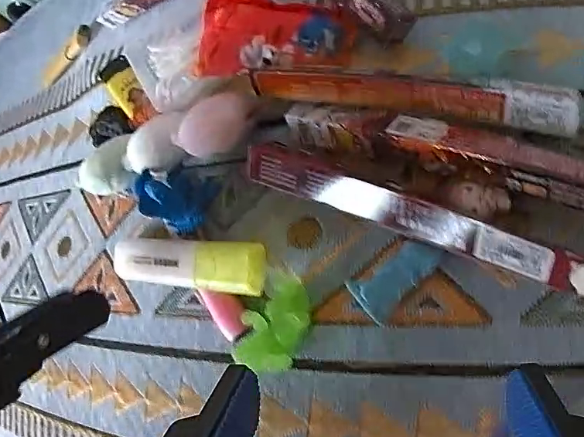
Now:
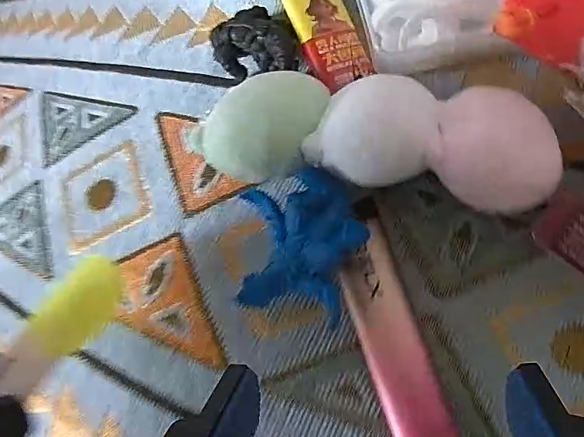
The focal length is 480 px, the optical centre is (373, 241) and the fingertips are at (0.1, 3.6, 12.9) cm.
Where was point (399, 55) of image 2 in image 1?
[179, 102]
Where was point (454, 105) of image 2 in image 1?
[185, 115]
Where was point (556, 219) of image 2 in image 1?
[253, 162]
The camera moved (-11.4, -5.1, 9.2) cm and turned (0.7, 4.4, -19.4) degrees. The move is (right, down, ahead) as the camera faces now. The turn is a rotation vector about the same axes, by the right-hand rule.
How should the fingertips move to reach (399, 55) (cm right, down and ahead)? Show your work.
In image 1: (179, 102)
Lens distortion: too large to triangulate
Depth by eye ≈ 16.9 cm
Right of the camera ≈ 1.0 cm
Down from the camera ≈ -6.9 cm
Offset = (right, down, depth) − fingertips = (1.0, -6.9, 16.9) − (0.1, 3.6, 12.9) = (0.9, -10.5, 4.0) cm
Between the fingers? no
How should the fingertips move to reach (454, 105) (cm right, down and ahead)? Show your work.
In image 1: (185, 115)
Lens distortion: too large to triangulate
Depth by eye ≈ 13.8 cm
Right of the camera ≈ 2.4 cm
Down from the camera ≈ -4.1 cm
Offset = (right, down, depth) − fingertips = (2.4, -4.1, 13.8) − (0.1, 3.6, 12.9) = (2.3, -7.7, 0.9) cm
Between the fingers? no
